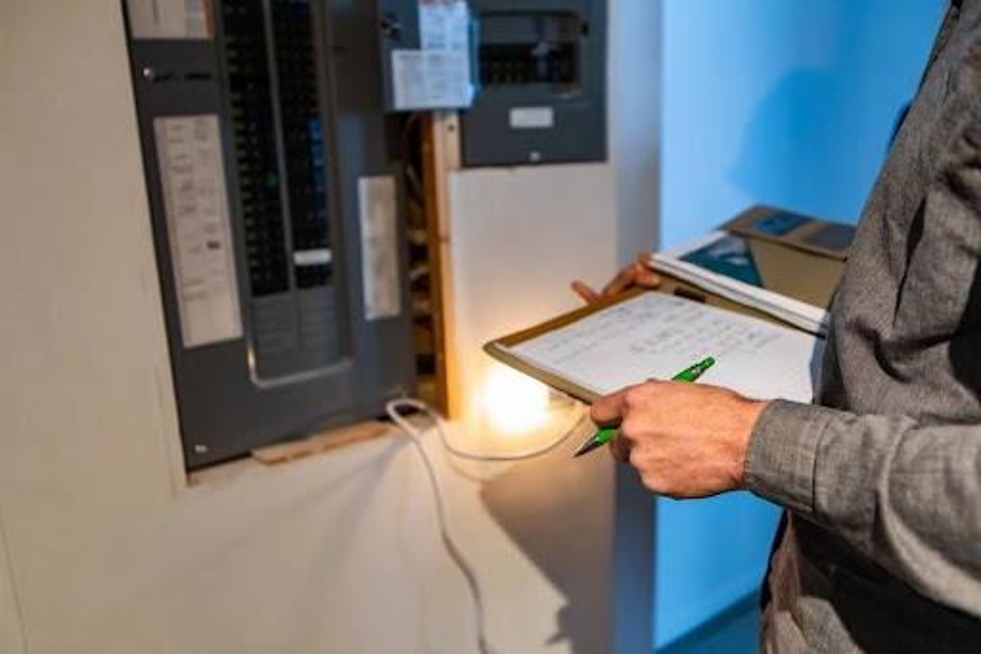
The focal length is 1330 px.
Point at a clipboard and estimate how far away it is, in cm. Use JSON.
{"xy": [594, 307], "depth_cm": 131.1}
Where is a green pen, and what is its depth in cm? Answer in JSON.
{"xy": [612, 432], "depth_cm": 106.3}
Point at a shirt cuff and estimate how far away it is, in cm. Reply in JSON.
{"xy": [786, 453], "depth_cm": 94.2}
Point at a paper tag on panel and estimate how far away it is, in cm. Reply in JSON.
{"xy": [198, 227], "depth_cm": 133.1}
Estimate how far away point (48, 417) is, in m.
1.259
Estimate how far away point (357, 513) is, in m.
1.491
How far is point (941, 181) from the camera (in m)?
0.916
